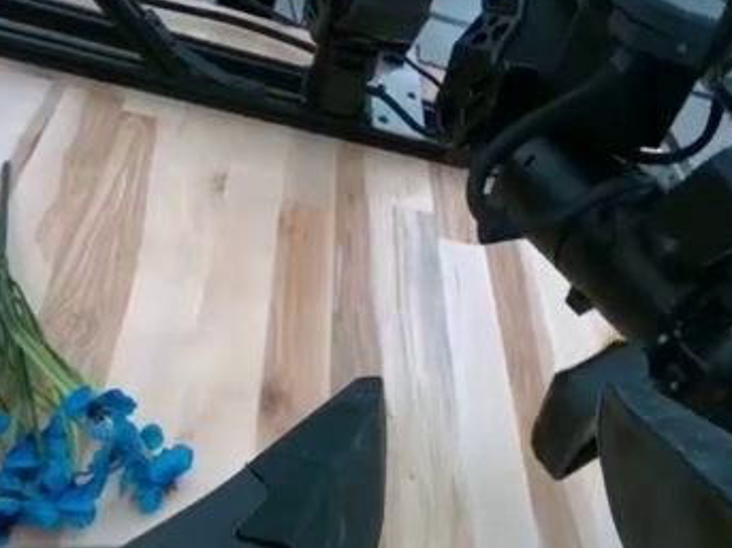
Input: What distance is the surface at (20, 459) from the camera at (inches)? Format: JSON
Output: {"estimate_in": 13.7}
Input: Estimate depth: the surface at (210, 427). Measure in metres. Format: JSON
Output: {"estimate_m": 0.403}
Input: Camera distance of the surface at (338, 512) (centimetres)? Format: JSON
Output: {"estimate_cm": 7.2}
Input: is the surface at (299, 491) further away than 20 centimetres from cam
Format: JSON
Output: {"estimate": false}
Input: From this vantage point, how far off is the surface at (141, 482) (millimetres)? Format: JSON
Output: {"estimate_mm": 360}
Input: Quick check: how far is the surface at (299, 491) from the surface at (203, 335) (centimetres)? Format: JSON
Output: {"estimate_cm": 38.9}
